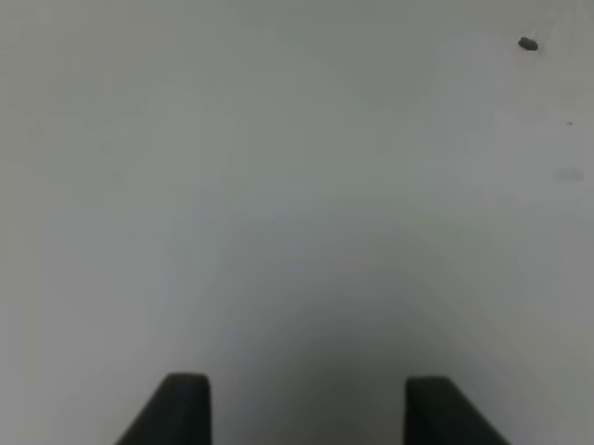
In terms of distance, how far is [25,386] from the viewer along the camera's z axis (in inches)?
12.56

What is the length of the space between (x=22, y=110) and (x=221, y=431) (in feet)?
0.542

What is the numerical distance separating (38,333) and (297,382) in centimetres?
9.8

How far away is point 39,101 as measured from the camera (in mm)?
380

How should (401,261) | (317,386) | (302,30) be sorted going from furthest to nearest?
(302,30)
(401,261)
(317,386)

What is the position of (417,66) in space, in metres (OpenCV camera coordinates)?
(0.056, -0.072, 0.403)

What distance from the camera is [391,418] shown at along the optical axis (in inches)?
12.71

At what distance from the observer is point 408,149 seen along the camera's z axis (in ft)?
1.247

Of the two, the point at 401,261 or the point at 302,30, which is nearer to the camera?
the point at 401,261

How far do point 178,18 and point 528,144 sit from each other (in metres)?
0.171

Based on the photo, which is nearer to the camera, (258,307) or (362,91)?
(258,307)

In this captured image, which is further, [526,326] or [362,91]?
[362,91]

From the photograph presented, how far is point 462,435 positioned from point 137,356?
238mm

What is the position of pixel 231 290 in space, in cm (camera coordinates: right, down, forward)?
(-2.6, 2.6, 34.2)

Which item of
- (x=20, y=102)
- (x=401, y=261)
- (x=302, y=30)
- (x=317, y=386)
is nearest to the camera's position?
(x=317, y=386)

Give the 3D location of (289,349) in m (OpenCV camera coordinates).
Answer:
(-0.003, 0.048, 0.333)

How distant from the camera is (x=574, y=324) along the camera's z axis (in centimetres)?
34.5

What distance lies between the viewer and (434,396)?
0.118 meters

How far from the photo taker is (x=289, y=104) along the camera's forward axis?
1.272 feet

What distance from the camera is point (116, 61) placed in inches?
15.48

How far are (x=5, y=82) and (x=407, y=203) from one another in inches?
7.23

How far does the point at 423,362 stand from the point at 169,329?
97 mm

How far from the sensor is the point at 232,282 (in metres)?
0.344
